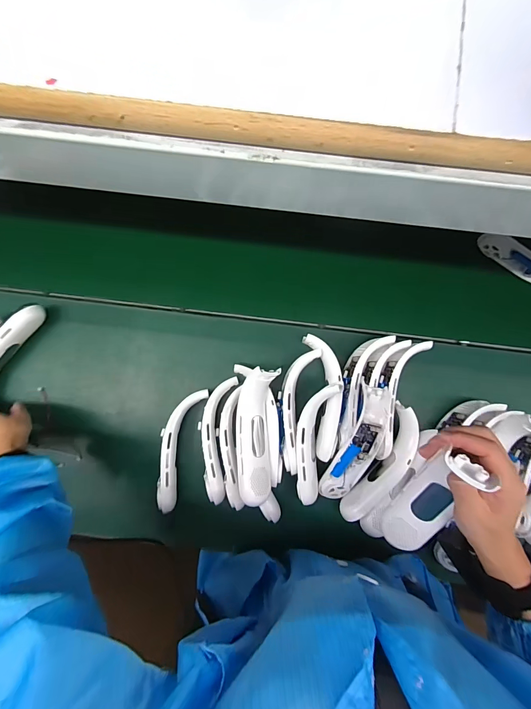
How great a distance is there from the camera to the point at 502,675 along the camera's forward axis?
0.788 feet

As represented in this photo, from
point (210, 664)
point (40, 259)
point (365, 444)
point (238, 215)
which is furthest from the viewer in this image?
point (238, 215)

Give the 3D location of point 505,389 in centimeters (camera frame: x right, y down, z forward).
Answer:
(40.4, 5.9, 56.1)

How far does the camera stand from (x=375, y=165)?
137 mm

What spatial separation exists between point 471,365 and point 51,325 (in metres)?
0.725

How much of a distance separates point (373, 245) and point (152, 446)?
23.93 inches

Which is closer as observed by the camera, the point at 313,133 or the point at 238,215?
the point at 313,133

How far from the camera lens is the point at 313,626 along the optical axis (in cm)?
25.5

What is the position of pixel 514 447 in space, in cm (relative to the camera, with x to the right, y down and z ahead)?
(40.0, 14.9, 53.4)

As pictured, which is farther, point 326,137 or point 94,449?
point 94,449

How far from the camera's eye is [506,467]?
0.920 feet

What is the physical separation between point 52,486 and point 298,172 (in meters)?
0.560

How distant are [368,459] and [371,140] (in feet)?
1.502

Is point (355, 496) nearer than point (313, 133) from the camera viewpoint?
No

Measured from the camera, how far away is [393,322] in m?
0.751

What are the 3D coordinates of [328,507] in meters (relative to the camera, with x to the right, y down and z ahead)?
(0.106, 0.258, 0.560)

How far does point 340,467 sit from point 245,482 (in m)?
0.145

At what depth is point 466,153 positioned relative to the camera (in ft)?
0.408

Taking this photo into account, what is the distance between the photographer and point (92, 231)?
2.338 ft

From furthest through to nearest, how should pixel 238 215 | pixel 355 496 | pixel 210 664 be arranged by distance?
pixel 238 215 → pixel 355 496 → pixel 210 664

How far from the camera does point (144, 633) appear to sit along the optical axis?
501mm

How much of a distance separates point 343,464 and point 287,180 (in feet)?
1.496

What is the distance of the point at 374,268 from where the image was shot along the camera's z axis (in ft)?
2.457
